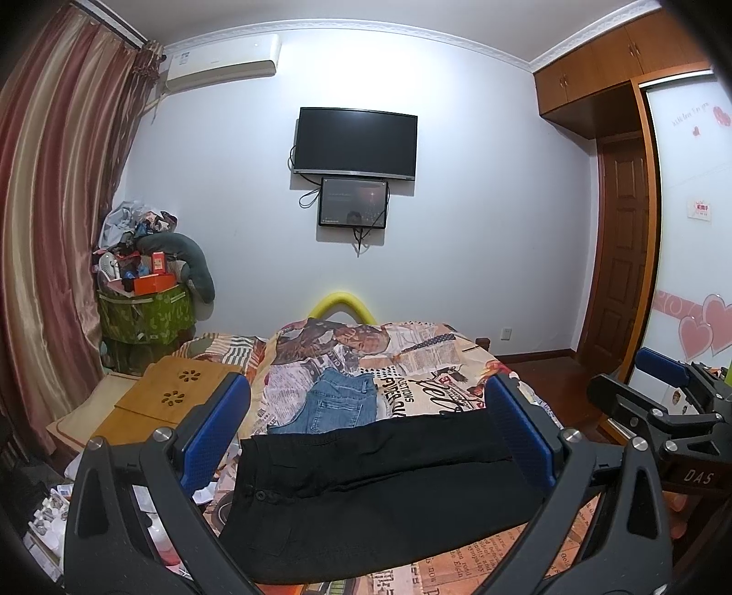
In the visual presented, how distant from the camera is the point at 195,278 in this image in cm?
150.1

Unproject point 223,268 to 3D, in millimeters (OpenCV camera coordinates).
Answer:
(-924, -170, 1644)

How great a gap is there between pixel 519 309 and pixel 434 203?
105.8cm

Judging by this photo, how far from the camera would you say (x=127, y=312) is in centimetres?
116.5

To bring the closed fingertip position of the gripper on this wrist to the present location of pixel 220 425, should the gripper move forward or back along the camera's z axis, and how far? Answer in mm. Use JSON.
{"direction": "back", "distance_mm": 44}

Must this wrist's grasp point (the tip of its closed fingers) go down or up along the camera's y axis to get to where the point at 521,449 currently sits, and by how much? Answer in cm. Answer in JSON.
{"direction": "down", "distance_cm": 2.0}

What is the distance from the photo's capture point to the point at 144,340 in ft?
4.027

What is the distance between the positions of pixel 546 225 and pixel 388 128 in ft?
4.523

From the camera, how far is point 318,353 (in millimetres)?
913

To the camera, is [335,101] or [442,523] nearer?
[442,523]

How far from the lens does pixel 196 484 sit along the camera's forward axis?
64mm

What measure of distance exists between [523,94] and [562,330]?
2.037 metres

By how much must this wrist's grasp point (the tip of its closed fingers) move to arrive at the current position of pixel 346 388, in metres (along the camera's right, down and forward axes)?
(-0.058, 0.227, 0.630)

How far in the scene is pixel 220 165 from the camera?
4.886 feet

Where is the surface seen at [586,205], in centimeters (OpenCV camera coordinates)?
(191.1, -77.8, 181.4)

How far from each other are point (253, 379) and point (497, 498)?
0.878 metres

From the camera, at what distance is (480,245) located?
1.795 meters

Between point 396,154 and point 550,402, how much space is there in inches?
73.74

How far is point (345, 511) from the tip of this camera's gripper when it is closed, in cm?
35.8

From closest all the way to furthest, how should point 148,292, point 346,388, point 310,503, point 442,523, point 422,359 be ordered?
point 442,523
point 310,503
point 346,388
point 422,359
point 148,292

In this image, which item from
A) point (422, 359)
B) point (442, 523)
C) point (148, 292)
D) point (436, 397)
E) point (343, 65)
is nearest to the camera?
point (442, 523)

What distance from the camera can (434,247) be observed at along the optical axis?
5.797ft

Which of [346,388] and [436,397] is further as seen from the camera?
[346,388]

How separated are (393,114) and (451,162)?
490 millimetres

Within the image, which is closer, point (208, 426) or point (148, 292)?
point (208, 426)

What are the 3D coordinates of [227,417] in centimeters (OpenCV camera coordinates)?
(-5.5, 4.8, 9.3)

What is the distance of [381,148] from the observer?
1.526m
